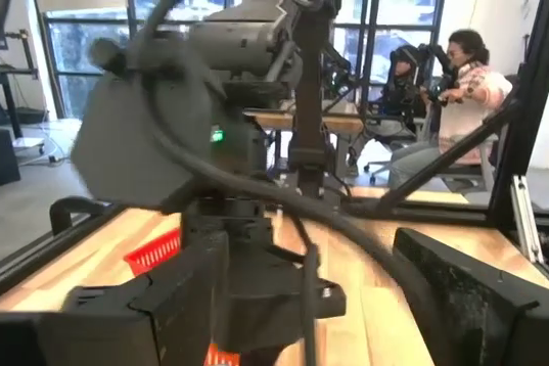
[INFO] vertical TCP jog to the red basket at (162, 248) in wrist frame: 0.175 metres down
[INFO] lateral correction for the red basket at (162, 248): Left
